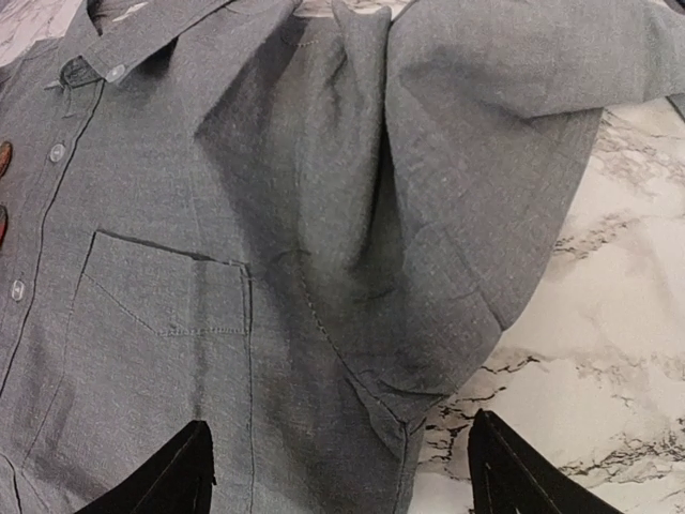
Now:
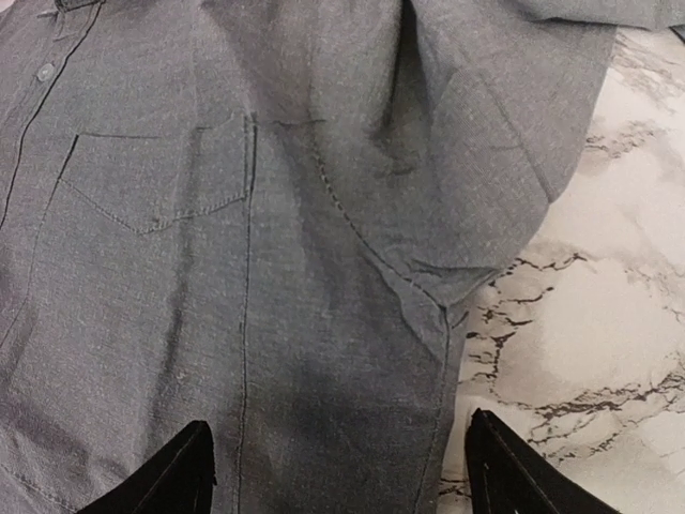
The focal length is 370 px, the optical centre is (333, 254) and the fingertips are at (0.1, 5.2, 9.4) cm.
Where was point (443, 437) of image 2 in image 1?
[403, 509]
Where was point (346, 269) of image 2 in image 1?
[327, 390]
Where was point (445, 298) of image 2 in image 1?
[404, 415]
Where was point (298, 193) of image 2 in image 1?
[287, 336]
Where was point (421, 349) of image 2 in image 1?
[384, 450]
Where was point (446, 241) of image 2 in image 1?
[408, 369]
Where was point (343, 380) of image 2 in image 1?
[323, 476]
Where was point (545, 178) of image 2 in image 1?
[499, 312]
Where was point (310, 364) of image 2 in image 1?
[300, 462]
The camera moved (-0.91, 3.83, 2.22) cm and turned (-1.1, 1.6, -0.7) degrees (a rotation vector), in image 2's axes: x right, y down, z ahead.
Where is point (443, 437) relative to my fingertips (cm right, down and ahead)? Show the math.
Same point in image 1: (403, 509)
Lens distortion: too large to triangulate
Depth by eye ≈ 9.2 cm
Right of the camera ≈ 3.1 cm
Down from the camera ≈ 5.2 cm
From the fingertips = (right, down, depth) − fingertips = (3.1, 5.2, 9.2) − (0.1, 5.2, 9.4) = (3.0, 0.0, -0.2) cm
Between the fingers? maybe
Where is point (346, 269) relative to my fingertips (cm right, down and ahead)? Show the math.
Same point in image 1: (327, 390)
Lens distortion: small
With the camera's turn undone = (327, 390) rotated by (1.1, -1.6, 0.7) degrees = (315, 382)
Disparity in y = 382 − 269 = 113 px
Pixels from centre = 382 − 254 = 128 px
Depth = (focal length × move down − pixels from centre × move ahead) ÷ disparity = (370 × 3.83 − 128 × 2.22) ÷ 113 = (1417.1 − 284.16) ÷ 113 = 1132.94 ÷ 113 = 10.0 cm
Right of the camera = (x − centre x) × depth ÷ focal length = (346 − 333) × 10.0 ÷ 370 = 0.4 cm
Down from the camera = (y − centre y) × depth ÷ focal length = (269 − 254) × 10.0 ÷ 370 = 0.4 cm
From the fingertips = (right, down, depth) − fingertips = (0.4, 0.4, 10.0) − (0.1, 5.2, 9.4) = (0.3, -4.8, 0.6) cm
Between the fingers? no
